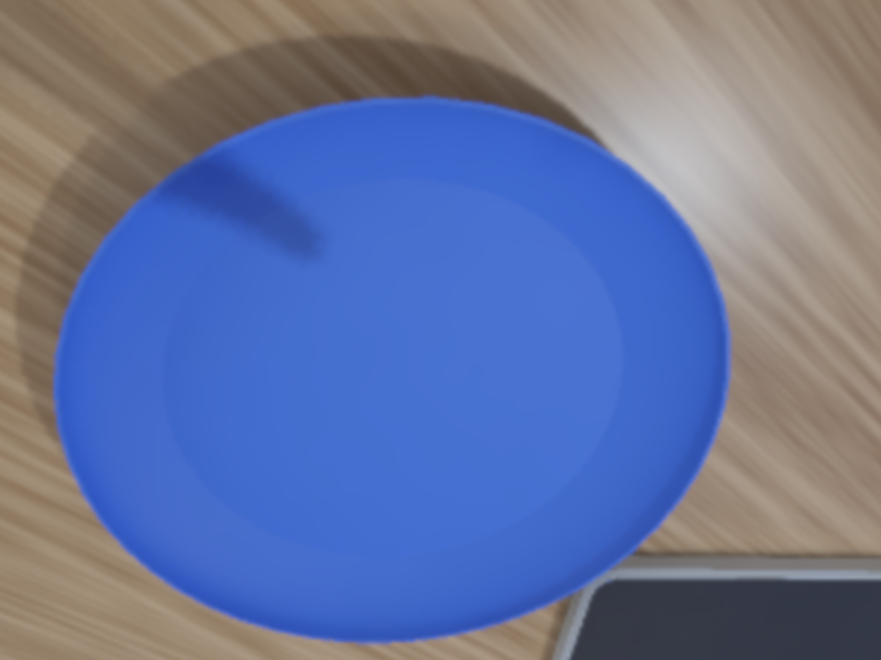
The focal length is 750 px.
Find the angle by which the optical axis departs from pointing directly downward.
about 32 degrees
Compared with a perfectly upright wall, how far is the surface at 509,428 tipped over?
about 90 degrees
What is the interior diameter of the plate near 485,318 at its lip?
about 6 in
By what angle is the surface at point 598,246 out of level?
about 23 degrees
